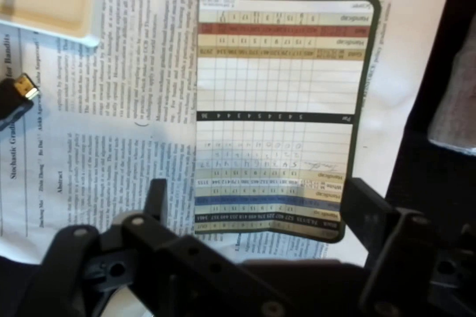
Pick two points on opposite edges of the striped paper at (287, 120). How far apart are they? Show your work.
True span ≈ 10.6 cm
Endpoints: (196, 118), (358, 122)
Apparent span = sqrt((358 - 196)^2 + (122 - 118)^2) = 162 px
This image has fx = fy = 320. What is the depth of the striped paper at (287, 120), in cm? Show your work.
Depth = focal length * true span / apparent span = 320 * 10.6 / 162 = 20.9 cm
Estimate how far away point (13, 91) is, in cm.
18.9
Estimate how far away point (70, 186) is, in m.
0.218
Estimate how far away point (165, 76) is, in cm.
19.9
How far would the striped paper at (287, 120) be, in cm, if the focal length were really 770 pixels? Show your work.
Depth = focal length * true span / apparent span = 770 * 10.6 / 162 = 50.4 cm
